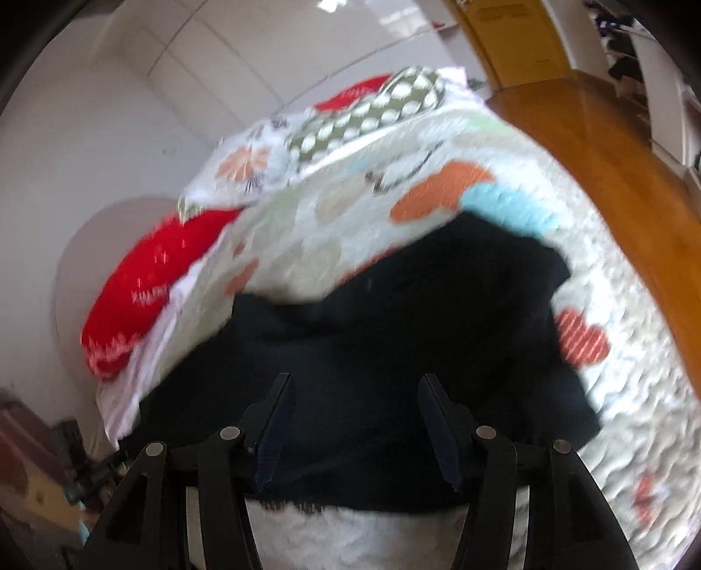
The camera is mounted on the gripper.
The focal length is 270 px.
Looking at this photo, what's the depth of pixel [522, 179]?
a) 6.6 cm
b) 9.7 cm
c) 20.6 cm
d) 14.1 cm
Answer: c)
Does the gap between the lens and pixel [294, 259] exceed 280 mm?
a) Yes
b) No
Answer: a)
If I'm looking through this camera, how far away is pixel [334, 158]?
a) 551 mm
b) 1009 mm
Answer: a)
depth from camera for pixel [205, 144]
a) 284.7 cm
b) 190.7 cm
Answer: b)
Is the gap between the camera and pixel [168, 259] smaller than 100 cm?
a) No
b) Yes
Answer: b)
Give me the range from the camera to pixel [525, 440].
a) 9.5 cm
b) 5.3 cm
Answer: a)
